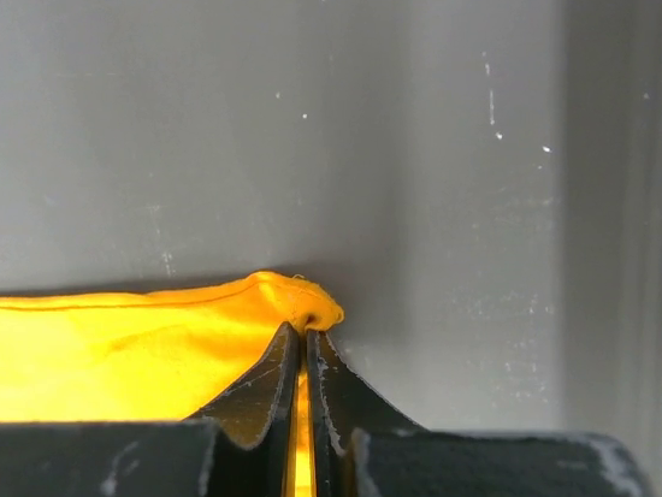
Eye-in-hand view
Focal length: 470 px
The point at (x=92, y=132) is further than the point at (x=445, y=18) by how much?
by 24 mm

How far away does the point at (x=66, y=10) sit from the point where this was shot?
It's about 126 mm away.

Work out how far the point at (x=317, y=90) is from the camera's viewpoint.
Somewhere near 124 mm.

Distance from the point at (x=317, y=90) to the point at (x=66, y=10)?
The distance is about 71 mm.

